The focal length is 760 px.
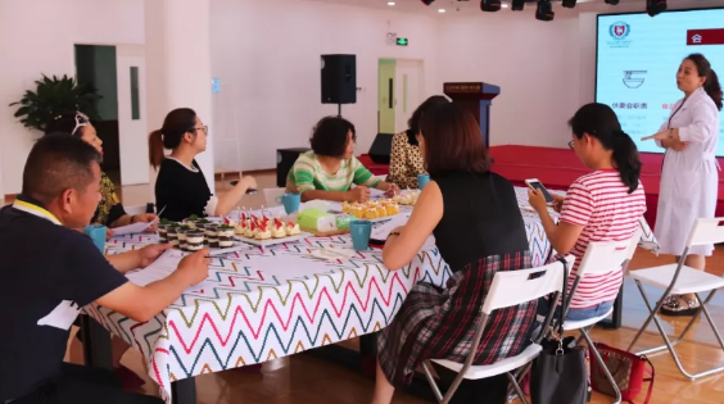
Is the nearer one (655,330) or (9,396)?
(9,396)

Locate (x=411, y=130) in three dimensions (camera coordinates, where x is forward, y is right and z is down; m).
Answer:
(4.48, 0.29, -0.42)

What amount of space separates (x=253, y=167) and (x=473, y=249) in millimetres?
10395

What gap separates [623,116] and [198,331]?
35.8 feet

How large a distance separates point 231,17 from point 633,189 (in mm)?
9819

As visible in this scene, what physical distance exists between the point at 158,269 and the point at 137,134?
29.7 feet

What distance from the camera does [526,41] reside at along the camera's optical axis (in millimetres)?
14286

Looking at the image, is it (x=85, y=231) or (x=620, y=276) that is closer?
(x=85, y=231)

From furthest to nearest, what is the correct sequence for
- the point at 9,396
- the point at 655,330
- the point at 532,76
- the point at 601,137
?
the point at 532,76 → the point at 655,330 → the point at 601,137 → the point at 9,396

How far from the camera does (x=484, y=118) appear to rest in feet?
28.8

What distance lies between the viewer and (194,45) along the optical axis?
729 cm

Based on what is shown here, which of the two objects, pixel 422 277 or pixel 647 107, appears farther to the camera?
pixel 647 107

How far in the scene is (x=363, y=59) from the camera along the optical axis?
14.1 meters

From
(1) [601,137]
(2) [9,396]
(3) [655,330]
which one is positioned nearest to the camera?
(2) [9,396]

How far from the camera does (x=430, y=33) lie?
15590 millimetres

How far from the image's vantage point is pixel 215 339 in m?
2.25

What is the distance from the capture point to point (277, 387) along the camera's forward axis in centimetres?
354

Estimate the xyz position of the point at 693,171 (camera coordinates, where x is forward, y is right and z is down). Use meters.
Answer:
(4.89, 2.16, -0.20)

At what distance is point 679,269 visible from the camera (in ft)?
11.7

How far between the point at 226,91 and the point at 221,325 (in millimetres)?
10173

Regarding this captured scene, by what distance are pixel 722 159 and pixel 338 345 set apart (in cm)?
884

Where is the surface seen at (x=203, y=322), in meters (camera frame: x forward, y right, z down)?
(2.20, -0.46, 0.35)

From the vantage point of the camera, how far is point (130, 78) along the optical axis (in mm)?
11012
